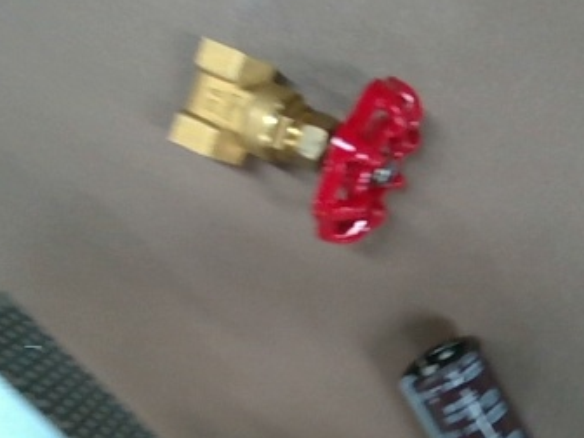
Please verify whether the lens is less than 20 centimetres from the spot at pixel (x=331, y=402).
No
Distance of the spot at pixel (x=56, y=21) from the lens (cm)? Leave out the unit.
23.7
Estimate the camera's range to the spot at pixel (x=438, y=376). Measure in cm. Leave out the unit.
21.3
